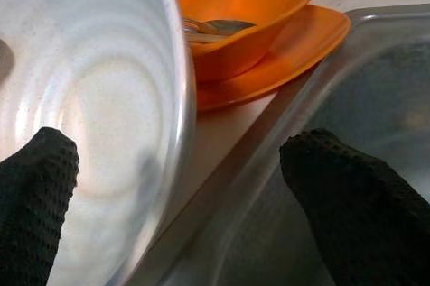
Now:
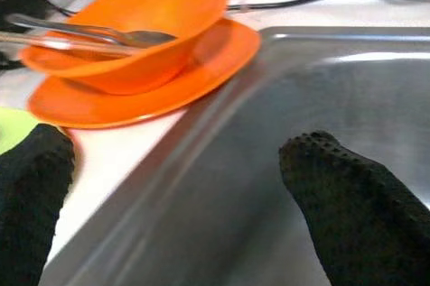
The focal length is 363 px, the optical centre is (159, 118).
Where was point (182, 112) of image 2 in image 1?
[273, 95]
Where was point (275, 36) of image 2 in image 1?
[363, 18]
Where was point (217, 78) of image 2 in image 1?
[307, 61]
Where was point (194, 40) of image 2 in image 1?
[287, 21]
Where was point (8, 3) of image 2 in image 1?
hidden
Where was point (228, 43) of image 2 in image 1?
[313, 27]
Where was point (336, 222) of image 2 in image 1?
on the gripper
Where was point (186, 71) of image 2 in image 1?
[271, 56]
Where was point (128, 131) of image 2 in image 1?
[217, 115]
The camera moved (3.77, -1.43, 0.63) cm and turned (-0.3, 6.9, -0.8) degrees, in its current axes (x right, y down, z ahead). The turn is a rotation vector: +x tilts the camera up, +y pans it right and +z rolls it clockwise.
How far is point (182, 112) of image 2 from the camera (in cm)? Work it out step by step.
Match in image 1: (273, 95)
Lens distortion: small
Corrected for the turn = (273, 95) rotated by (0.3, -6.9, 0.8) degrees = (227, 95)
Shift in x = 227 - 182 = 45 px
Pixels from centre = 227 - 159 = 68 px
Depth = (focal length × move right - pixels from centre × move ahead) / shift = (363 × 3.77 - 68 × 0.63) / 45 = (1368.51 - 42.84) / 45 = 1325.67 / 45 = 29.5 cm
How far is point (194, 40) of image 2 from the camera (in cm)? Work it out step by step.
Match in image 1: (287, 21)
Lens distortion: small
Corrected for the turn = (287, 21) rotated by (0.3, -6.9, 0.8) degrees = (241, 24)
Shift in x = 241 - 194 = 47 px
Pixels from centre = 241 - 159 = 82 px
Depth = (focal length × move right - pixels from centre × move ahead) / shift = (363 × 3.77 - 82 × 0.63) / 47 = (1368.51 - 51.66) / 47 = 1316.85 / 47 = 28.0 cm
